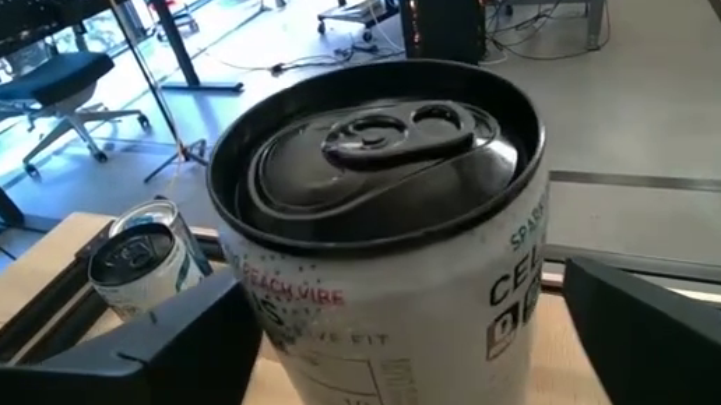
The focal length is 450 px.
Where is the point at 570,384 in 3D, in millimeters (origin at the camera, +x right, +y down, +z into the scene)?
(92, 79, 192)

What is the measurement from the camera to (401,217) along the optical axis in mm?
62

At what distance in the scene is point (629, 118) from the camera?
2.065 meters

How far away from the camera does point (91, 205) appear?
2.278m

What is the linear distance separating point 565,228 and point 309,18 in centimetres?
310.6

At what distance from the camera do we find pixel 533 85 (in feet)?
8.039

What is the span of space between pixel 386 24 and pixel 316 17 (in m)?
0.635

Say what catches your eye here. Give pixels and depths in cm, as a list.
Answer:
- can (391,264): 5.8 cm

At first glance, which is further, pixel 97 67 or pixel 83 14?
pixel 97 67

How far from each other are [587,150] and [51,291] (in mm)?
1991

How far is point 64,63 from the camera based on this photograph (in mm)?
2636

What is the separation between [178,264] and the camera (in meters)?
0.301

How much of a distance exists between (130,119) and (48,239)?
2685mm

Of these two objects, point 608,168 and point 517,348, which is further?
point 608,168

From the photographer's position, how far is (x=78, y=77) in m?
2.531

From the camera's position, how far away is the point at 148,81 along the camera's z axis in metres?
2.204

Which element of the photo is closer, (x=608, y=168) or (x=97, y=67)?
(x=608, y=168)

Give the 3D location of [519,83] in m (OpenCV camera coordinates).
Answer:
(0.901, -0.676, 2.504)
